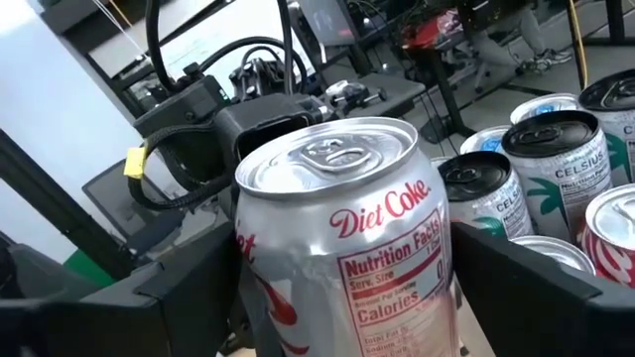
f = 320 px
* **lateral and vertical gripper move to the red Coca-Cola can at (607, 236) (metres):** 0.137 right, then 0.031 down
* **the silver can at (342, 208) fingertip range (metres):** 0.039
* **the red Coca-Cola can at (607, 236) forward offset from the gripper tips along the gripper's pointing direction (metres):** 0.049
